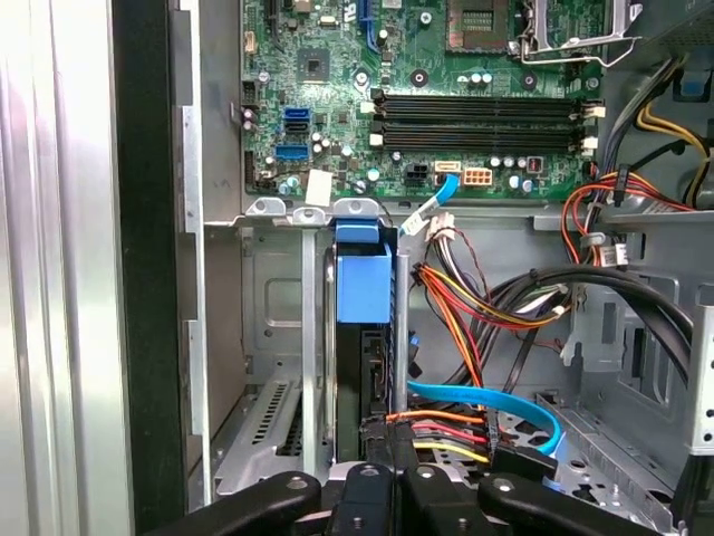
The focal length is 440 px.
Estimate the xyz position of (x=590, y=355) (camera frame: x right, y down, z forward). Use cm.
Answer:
(14.8, 5.2, 27.8)

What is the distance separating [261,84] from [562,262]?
9.89 inches

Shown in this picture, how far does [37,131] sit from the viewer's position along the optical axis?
0.150m

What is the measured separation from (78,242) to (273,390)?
184mm

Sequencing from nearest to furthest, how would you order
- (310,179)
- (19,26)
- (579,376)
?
(19,26) → (310,179) → (579,376)

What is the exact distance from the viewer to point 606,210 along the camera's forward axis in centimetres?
29.1

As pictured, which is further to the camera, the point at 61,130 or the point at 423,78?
the point at 423,78

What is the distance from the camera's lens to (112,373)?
0.158 metres

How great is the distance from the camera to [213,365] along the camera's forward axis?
242 mm

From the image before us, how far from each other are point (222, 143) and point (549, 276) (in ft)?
0.709

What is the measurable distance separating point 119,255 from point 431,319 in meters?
0.230

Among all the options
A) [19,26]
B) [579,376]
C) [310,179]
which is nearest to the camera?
[19,26]

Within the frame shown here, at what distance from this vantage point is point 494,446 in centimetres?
17.3

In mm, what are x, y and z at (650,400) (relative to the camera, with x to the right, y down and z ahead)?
(169, 73, 251)

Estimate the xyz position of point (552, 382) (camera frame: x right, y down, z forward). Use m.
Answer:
(0.151, 0.084, 0.339)

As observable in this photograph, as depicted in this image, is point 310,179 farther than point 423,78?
No

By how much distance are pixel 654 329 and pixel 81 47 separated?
0.273 meters

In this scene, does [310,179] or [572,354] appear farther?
[572,354]

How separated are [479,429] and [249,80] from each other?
25.8cm

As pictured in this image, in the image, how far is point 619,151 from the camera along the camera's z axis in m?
0.318

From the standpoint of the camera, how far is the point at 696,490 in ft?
0.642

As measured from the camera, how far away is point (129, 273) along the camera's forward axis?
15.5cm

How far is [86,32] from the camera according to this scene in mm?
147
